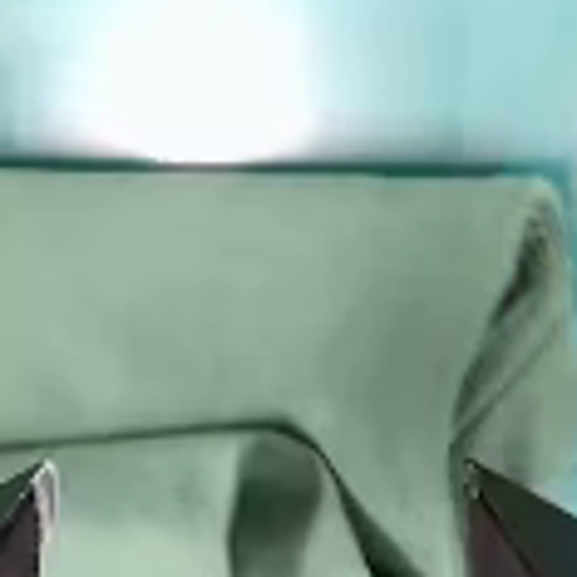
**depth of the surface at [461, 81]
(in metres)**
0.233 metres

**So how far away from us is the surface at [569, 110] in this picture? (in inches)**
9.0 inches

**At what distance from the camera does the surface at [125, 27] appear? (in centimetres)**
24.7 centimetres

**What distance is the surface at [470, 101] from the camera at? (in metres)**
0.233 metres

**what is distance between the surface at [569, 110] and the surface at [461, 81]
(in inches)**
0.9 inches

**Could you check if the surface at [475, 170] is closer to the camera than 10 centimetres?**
Nope

